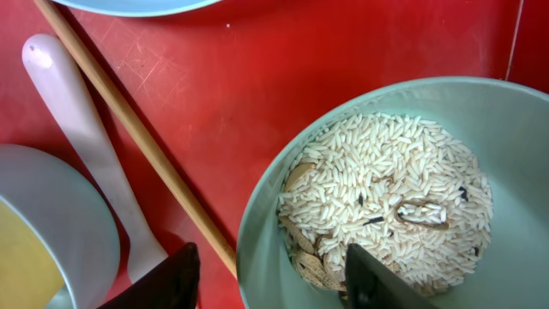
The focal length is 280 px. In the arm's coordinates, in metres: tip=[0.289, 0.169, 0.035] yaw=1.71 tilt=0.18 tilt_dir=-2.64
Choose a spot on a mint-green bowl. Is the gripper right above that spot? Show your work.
Mint-green bowl: pixel (491, 111)
Spot straight below the gripper: (275, 221)
Gap right in the image ≈ 0.073 m
Gap up in the image ≈ 0.049 m
Image right, in the arm's axes = (cos(yaw), sin(yaw)) = (cos(1.71), sin(1.71)) = (-0.139, 0.990)
Image up, in the arm's axes = (-sin(yaw), cos(yaw)) = (-0.990, -0.139)
Move = gap right × image right + gap up × image up = 0.073 × (-0.139, 0.990) + 0.049 × (-0.990, -0.139) = (-0.059, 0.065) m
Target = tip + move = (0.289, 0.169) + (-0.059, 0.065) = (0.230, 0.234) m
Distance to move = √((-0.059)² + 0.065²) = 0.088 m
Lined up (within 0.02 m)? 0.088 ≥ 0.02, so no
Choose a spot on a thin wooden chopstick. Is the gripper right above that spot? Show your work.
Thin wooden chopstick: pixel (90, 67)
Spot straight below the gripper: (275, 221)
Gap right in the image ≈ -0.082 m
Gap up in the image ≈ 0.064 m
Image right, in the arm's axes = (cos(yaw), sin(yaw)) = (cos(1.71), sin(1.71)) = (-0.139, 0.990)
Image up, in the arm's axes = (-sin(yaw), cos(yaw)) = (-0.990, -0.139)
Move = gap right × image right + gap up × image up = -0.082 × (-0.139, 0.990) + 0.064 × (-0.990, -0.139) = (-0.052, -0.090) m
Target = tip + move = (0.289, 0.169) + (-0.052, -0.090) = (0.237, 0.079) m
Distance to move = √((-0.052)² + (-0.090)²) = 0.104 m
Lined up (within 0.02 m)? 0.104 ≥ 0.02, so no
